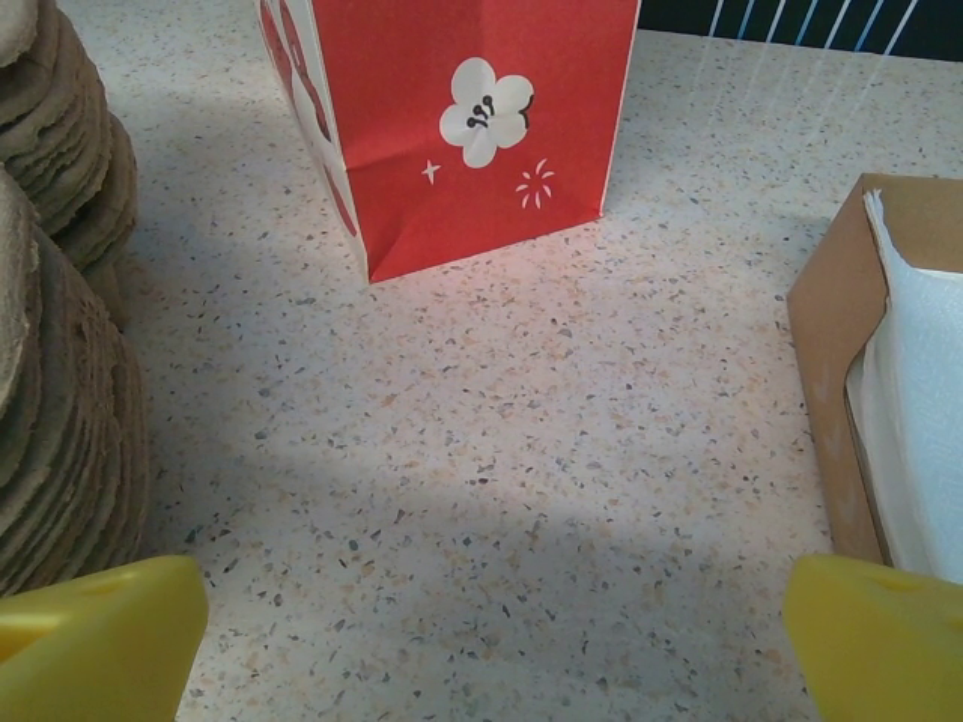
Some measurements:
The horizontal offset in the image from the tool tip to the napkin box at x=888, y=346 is 10.5 cm to the right.
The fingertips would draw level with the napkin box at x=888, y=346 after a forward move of 7.3 cm.
